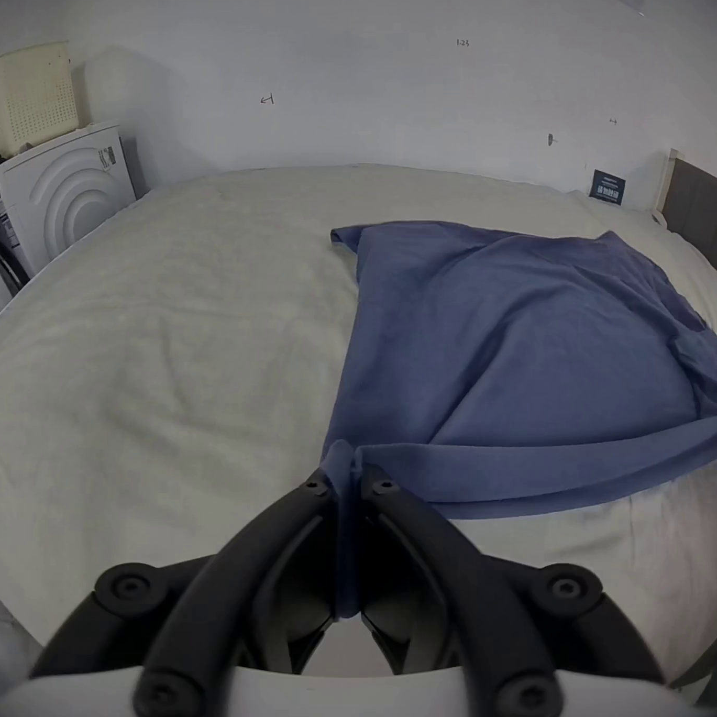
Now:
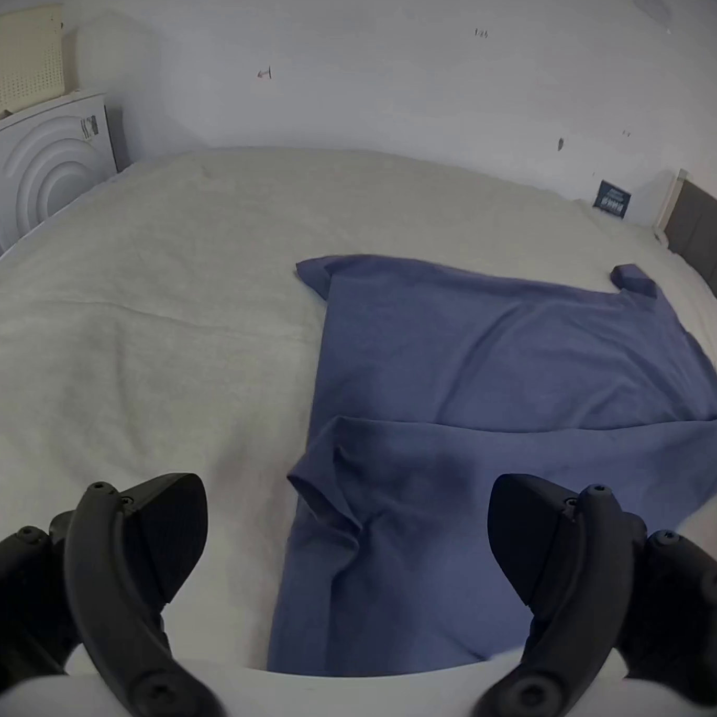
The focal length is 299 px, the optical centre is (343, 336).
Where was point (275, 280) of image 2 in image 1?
[294, 277]
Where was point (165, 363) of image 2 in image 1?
[206, 343]
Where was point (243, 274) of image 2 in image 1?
[266, 274]
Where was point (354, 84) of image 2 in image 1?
[351, 104]
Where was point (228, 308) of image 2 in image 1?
[256, 300]
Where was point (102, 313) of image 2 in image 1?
[146, 312]
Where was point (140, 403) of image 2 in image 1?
[186, 373]
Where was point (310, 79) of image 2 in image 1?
[310, 102]
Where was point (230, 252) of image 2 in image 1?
[253, 258]
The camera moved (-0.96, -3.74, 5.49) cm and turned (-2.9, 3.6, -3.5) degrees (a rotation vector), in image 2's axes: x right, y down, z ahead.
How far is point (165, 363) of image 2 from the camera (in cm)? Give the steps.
In image 1: (206, 343)
Lens distortion: too large to triangulate
Depth by eye ≈ 21.3 cm
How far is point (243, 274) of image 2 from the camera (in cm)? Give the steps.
In image 1: (266, 274)
Lens distortion: small
With the camera's turn undone = (266, 274) rotated by (2.9, -3.6, 3.5) degrees = (249, 251)
Shift in y = 251 − 274 = -23 px
Pixels from centre = 251 − 336 = -85 px
Depth = (focal length × move down − pixels from centre × move ahead) ÷ shift = (299 × (-3.74) − (-85) × 5.49) ÷ (-23) = (-1118.26 − (-466.65)) ÷ (-23) = -651.61 ÷ (-23) = 28.3 cm
